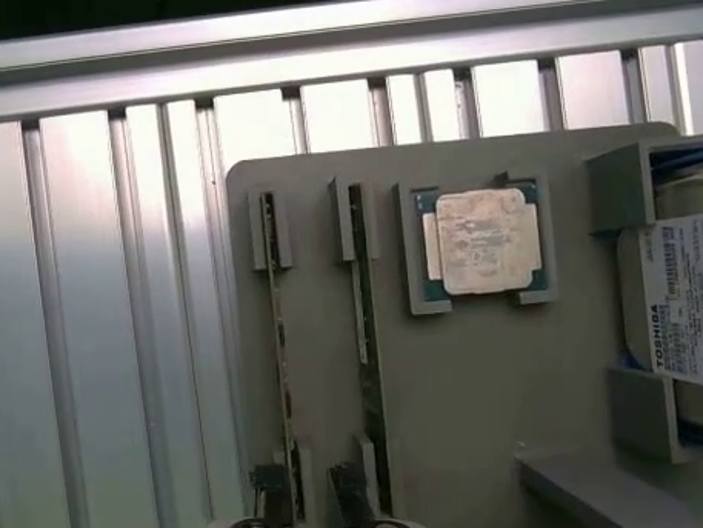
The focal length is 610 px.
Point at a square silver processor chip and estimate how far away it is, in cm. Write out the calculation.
Position in the image: (488, 225)
Edge pixels: (484, 189), (492, 290)
Size in pixels = √((492 - 484)² + (290 - 189)²) = 101 px
Actual size ≈ 4.3 cm
Depth = focal length × actual size / size in pixels = 610 × 4.3 / 101 = 26.0 cm
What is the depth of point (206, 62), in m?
0.278
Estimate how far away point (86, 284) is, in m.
0.274
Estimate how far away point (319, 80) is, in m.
0.278
